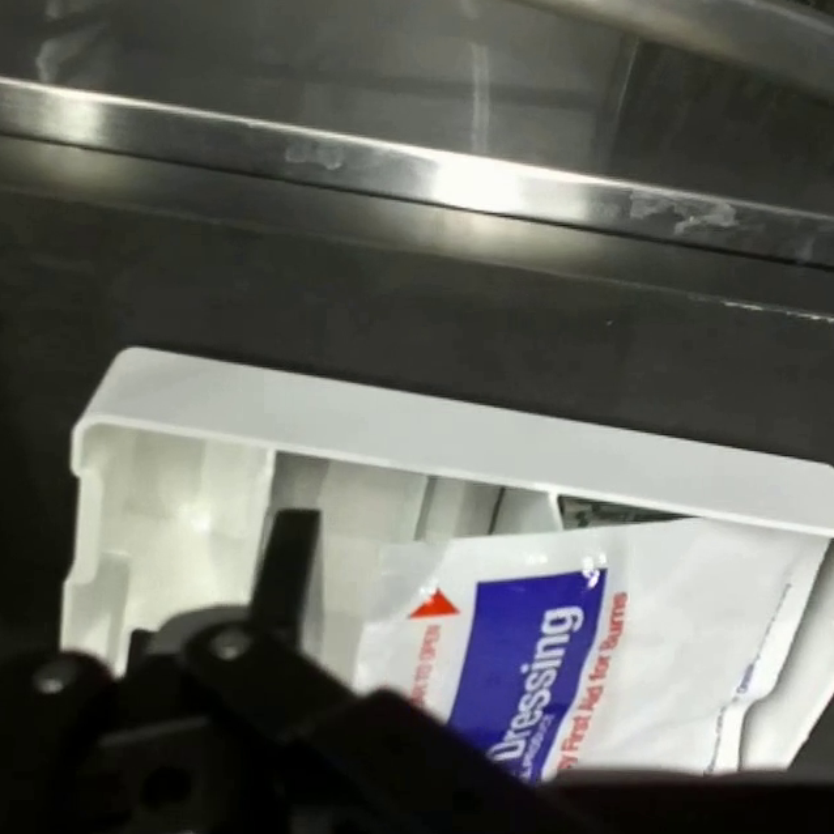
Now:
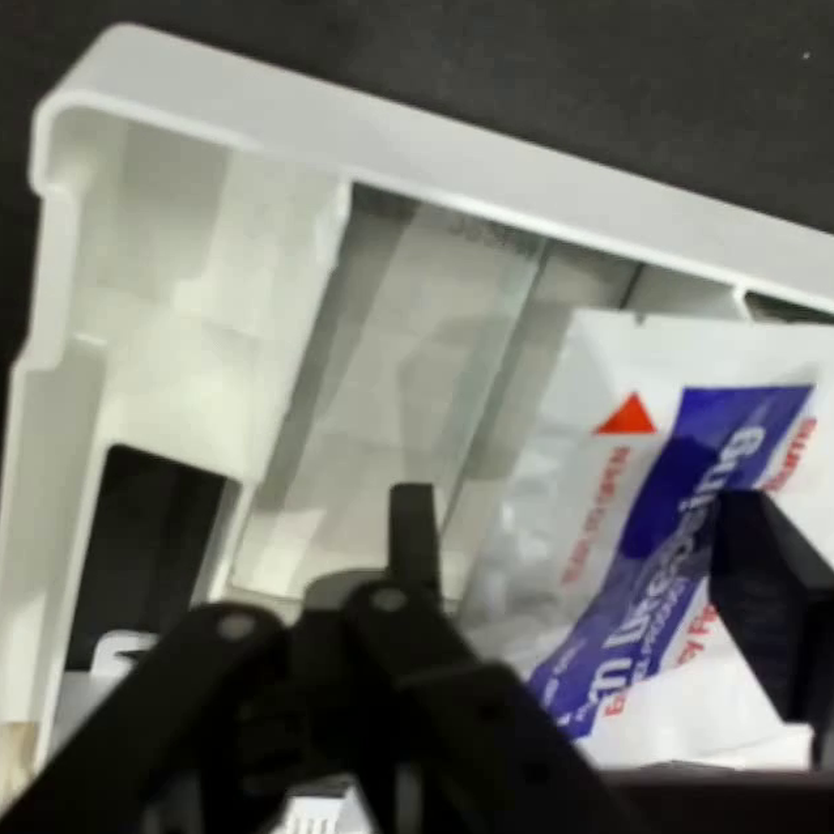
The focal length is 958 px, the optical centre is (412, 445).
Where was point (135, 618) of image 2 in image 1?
hidden
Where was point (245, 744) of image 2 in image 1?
on the gripper
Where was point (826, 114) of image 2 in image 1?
[634, 357]
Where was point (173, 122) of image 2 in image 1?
[163, 425]
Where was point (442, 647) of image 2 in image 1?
on the gripper
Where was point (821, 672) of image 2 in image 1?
on the gripper
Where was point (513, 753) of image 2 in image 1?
on the gripper
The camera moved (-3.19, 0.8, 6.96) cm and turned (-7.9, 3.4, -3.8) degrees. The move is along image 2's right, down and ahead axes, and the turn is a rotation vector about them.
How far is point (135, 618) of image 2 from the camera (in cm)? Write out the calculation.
In image 1: hidden, so can't triangulate
Depth by eye: about 24.6 cm
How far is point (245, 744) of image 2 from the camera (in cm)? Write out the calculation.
In image 1: it moves with the camera, so can't triangulate
Depth by eye: about 10.9 cm
